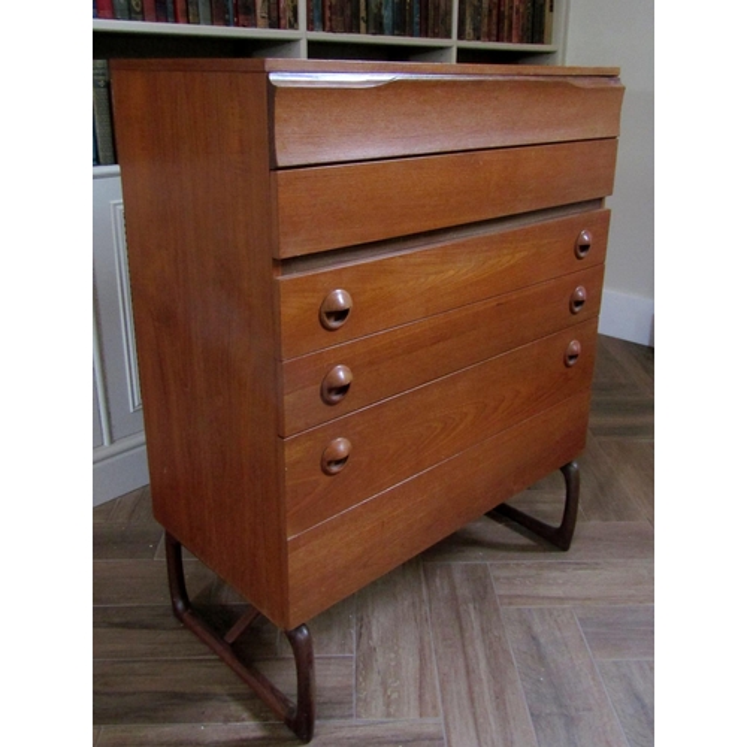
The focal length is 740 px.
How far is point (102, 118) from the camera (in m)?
1.624
